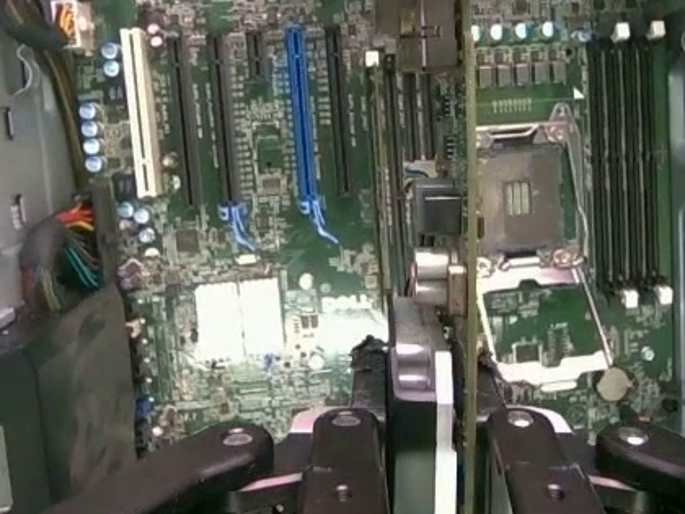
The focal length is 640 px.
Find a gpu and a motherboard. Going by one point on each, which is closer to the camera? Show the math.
Gpu: pixel (434, 33), depth ~ 12.9 cm
Motherboard: pixel (261, 312), depth ~ 34.5 cm
Depths: 12.9 < 34.5
Closer: gpu
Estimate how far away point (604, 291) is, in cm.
36.1
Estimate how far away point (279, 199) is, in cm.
34.7
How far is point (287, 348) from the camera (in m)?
0.35
